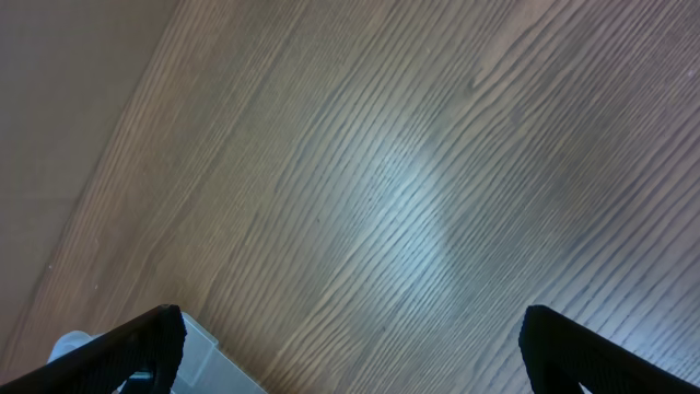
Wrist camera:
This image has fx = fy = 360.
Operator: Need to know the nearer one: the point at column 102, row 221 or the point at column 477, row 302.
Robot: point at column 477, row 302
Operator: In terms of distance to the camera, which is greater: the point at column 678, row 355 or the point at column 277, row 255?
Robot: point at column 277, row 255
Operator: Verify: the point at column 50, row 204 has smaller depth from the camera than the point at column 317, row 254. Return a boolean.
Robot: false
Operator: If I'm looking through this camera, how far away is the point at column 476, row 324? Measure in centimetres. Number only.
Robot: 34.4
